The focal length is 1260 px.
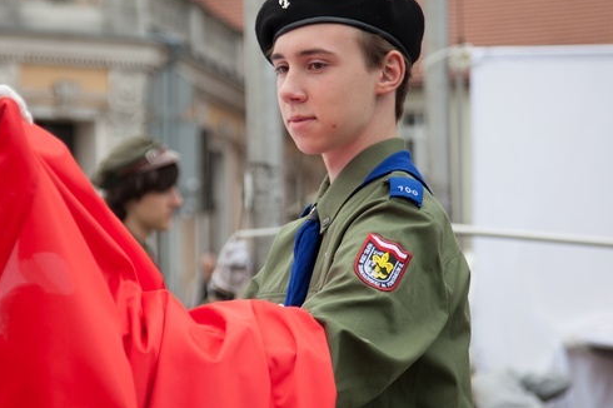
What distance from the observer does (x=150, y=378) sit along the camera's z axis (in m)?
1.87

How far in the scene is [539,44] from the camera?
26.1 meters

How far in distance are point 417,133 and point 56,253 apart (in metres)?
24.5

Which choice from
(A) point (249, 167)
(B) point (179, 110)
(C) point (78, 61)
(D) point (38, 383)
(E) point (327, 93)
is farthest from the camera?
(C) point (78, 61)

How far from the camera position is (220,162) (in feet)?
70.2

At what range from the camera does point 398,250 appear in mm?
2092

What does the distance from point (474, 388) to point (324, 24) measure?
326cm

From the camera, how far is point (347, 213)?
7.49 ft

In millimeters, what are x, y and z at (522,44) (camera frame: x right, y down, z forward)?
(4509, -3337, 26713)

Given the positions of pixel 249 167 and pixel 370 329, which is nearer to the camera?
pixel 370 329

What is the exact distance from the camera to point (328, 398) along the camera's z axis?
1939 mm

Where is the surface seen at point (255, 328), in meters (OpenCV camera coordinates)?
(-0.08, 0.19, 1.94)

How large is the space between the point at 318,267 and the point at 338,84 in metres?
0.33

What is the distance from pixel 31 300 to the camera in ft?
5.90

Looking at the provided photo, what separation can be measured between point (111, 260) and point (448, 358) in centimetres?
61

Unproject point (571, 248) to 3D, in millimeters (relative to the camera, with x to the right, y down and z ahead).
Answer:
(1163, 196, 5623)

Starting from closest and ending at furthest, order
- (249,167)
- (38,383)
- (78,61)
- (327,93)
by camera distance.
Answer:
1. (38,383)
2. (327,93)
3. (249,167)
4. (78,61)

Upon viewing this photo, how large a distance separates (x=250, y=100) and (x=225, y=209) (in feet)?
54.5

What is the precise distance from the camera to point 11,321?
70.8 inches

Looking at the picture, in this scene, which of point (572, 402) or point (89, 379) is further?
point (572, 402)

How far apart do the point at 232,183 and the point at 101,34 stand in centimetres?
580

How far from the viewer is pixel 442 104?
25.4ft

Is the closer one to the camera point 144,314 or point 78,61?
point 144,314
